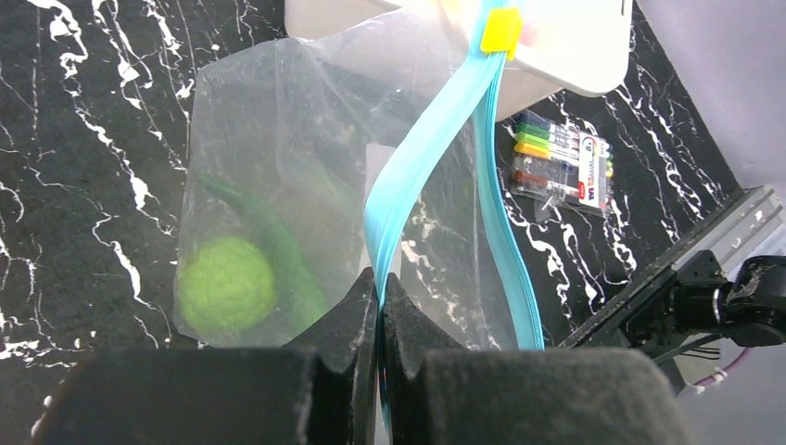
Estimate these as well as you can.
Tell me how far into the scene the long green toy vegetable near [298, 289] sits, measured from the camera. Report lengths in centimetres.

35.7 cm

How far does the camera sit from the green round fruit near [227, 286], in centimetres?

35.5 cm

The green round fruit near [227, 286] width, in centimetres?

7.8 cm

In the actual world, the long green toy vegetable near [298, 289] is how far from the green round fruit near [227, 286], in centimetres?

6.3 cm

